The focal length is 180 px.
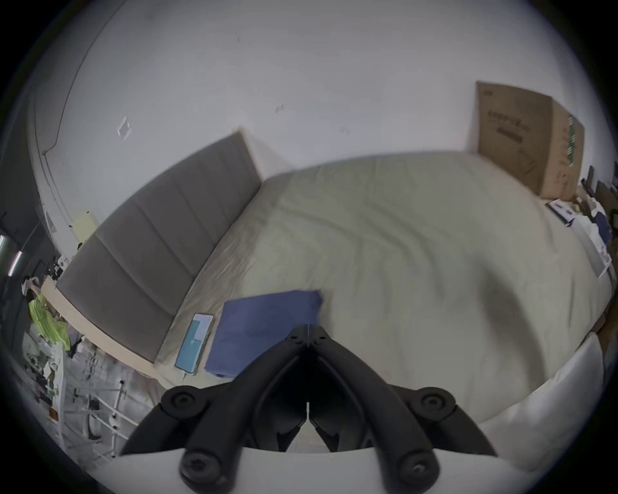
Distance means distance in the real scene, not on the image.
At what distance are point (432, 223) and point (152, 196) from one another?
834 mm

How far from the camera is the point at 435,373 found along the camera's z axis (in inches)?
8.13

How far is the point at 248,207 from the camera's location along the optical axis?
87.2cm

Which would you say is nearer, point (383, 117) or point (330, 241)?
point (330, 241)

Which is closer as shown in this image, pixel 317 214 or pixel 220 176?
pixel 317 214

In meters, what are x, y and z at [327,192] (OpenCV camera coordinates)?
(0.076, -0.232, 0.742)

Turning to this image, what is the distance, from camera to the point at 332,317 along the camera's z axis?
1.143 ft

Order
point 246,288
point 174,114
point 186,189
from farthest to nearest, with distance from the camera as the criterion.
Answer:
point 174,114 > point 186,189 > point 246,288

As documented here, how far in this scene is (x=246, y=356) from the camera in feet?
0.999

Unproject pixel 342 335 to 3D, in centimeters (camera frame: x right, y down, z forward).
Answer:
(6.3, 16.4, 31.2)

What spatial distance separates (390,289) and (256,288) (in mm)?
330

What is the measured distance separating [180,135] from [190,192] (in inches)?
34.78

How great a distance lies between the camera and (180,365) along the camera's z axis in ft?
1.059

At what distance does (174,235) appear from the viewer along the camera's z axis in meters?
0.489

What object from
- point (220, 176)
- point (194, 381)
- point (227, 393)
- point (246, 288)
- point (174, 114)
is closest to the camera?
point (227, 393)

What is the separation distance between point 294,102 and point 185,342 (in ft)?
3.875

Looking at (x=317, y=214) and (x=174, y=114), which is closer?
(x=317, y=214)

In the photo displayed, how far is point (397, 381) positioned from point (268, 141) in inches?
48.35

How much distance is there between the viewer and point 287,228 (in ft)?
2.053

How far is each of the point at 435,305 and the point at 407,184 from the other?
0.518 m

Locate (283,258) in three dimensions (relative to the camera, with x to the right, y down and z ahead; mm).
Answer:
(-73, 31, 516)

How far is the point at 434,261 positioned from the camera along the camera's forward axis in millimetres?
363

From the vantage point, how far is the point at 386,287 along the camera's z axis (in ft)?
1.182
